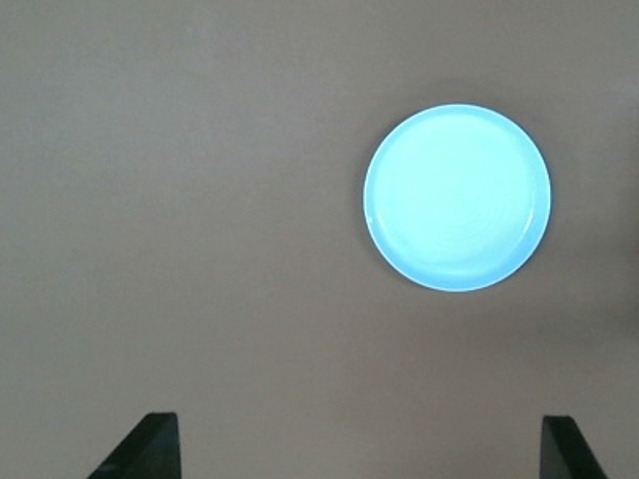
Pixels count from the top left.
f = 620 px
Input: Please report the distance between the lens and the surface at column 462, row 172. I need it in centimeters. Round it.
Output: 61 cm.
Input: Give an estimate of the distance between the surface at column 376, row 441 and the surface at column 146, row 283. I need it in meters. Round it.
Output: 0.29 m.
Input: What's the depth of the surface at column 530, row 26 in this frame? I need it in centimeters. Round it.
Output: 59 cm.
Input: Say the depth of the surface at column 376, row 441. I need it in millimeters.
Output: 655 mm.
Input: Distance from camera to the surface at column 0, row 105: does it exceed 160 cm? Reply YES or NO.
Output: NO.
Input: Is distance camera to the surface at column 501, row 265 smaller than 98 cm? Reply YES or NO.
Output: YES.
